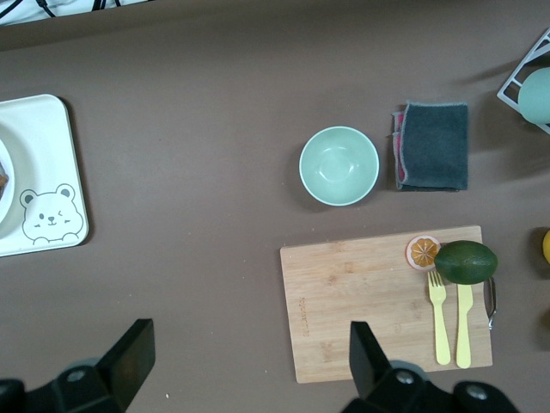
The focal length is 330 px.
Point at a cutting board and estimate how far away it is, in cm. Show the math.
Pixel: (340, 283)
Opposite edges: (380, 236), (392, 359)
Span in pixels = sqrt((392 - 380)**2 + (359 - 236)**2) = 124 px
Physical span ~ 21.0 cm
Depth = focal length * physical span / span in pixels = 330 * 21.0 / 124 = 55.9 cm
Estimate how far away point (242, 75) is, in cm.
55.8
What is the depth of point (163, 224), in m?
0.58
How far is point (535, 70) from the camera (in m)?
0.52
